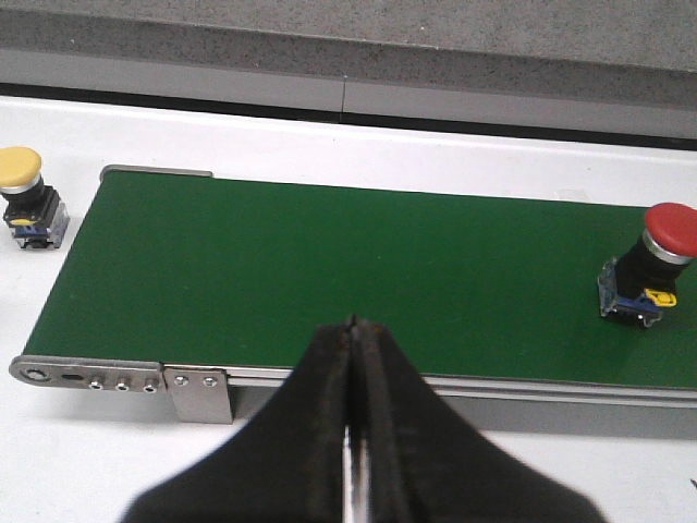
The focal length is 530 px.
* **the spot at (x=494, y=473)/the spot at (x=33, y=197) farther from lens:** the spot at (x=33, y=197)
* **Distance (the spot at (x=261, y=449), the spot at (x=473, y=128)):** 0.534 m
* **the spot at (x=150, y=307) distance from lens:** 0.313 m
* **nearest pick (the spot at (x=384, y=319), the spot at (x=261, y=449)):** the spot at (x=261, y=449)
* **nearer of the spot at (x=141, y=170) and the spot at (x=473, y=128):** the spot at (x=141, y=170)
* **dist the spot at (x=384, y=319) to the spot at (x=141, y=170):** 0.206 m
